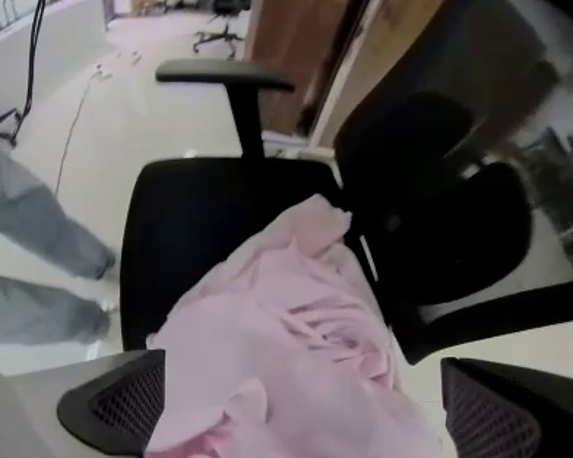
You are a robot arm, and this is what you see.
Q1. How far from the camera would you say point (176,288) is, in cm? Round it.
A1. 35

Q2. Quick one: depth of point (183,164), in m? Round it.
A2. 0.47

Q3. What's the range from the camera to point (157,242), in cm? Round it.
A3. 39

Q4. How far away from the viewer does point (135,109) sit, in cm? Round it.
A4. 123

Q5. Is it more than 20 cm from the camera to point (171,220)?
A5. Yes.

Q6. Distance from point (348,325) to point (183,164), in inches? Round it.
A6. 18

